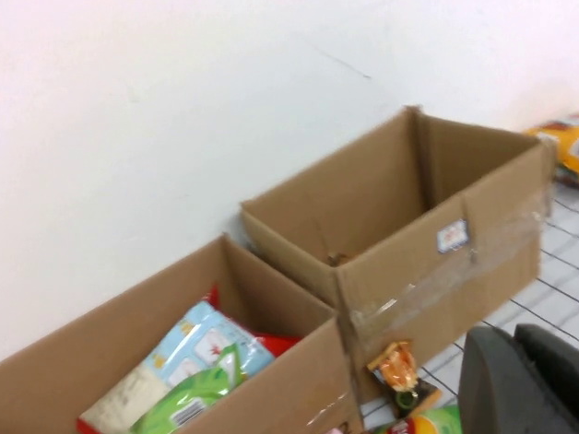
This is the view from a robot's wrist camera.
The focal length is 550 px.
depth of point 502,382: 8.7 centimetres
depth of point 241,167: 63.3 centimetres
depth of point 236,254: 62.4 centimetres
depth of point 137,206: 58.6 centimetres
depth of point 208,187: 62.1 centimetres
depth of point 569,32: 84.4 centimetres
